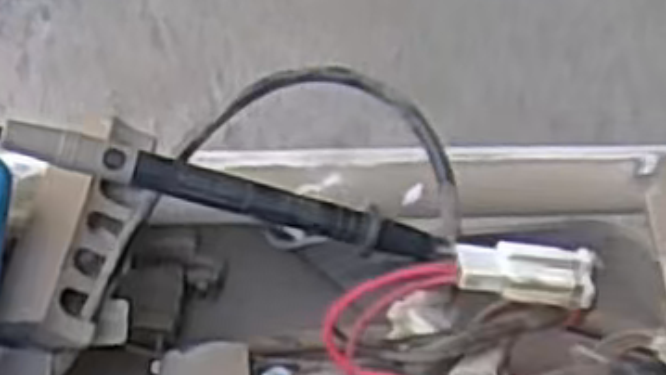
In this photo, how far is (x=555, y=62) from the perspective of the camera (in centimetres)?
95.9

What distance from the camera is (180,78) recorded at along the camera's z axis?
95.4 centimetres

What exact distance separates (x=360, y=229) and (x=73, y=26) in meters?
0.695

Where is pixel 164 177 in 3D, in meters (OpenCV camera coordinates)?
(-0.042, -0.003, 0.313)

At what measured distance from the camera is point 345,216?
0.326m

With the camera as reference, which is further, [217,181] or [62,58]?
[62,58]

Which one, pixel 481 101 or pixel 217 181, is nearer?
pixel 217 181

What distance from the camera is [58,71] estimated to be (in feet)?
3.125

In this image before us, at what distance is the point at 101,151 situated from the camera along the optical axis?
1.016 feet

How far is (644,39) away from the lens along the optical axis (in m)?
0.960

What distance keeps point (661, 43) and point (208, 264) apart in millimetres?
630

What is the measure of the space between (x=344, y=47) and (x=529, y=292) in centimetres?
65.1

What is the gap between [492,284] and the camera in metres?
0.325

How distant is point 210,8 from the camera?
979 mm

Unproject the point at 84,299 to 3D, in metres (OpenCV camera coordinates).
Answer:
(-0.068, 0.031, 0.348)

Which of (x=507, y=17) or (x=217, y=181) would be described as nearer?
(x=217, y=181)

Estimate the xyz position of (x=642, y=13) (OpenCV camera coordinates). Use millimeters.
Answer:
(242, -136, 969)

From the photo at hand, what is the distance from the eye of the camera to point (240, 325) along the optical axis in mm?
422

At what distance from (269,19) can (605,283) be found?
0.603 metres

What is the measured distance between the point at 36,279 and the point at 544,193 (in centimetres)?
15.6

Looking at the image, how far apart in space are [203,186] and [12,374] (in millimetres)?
81
